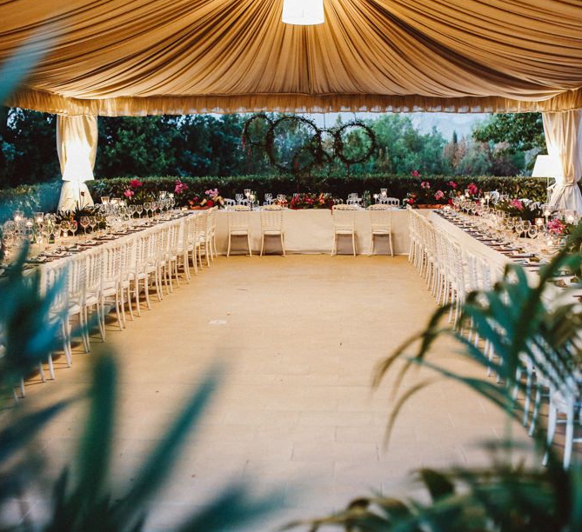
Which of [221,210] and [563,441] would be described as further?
[221,210]

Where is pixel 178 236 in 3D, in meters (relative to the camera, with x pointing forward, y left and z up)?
(9.58, 1.45, 0.38)

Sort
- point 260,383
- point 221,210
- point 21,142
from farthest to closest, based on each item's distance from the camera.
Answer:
point 21,142
point 221,210
point 260,383

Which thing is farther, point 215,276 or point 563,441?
point 215,276

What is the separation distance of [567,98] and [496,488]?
34.6 feet

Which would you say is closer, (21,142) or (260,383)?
(260,383)

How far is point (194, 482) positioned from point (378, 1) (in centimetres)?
532

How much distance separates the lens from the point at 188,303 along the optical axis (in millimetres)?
8246

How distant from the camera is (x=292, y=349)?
6.26m

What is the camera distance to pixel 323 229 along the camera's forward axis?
39.2 ft

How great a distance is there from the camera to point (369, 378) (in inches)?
215

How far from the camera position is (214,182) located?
14985 mm

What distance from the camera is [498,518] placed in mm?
828

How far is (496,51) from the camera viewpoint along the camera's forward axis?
25.9ft

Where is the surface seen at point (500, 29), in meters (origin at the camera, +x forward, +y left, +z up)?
(6.88, -1.94, 2.19)

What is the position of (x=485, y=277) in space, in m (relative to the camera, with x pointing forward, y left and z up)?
(5.34, -1.40, -0.08)

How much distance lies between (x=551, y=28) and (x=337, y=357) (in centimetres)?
336

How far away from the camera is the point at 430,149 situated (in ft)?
64.2

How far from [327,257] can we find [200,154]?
10.2m

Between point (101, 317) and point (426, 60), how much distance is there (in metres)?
9.07

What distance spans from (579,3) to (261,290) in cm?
484

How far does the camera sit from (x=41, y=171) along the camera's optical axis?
746 inches

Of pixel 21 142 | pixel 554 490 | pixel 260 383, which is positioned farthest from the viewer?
pixel 21 142
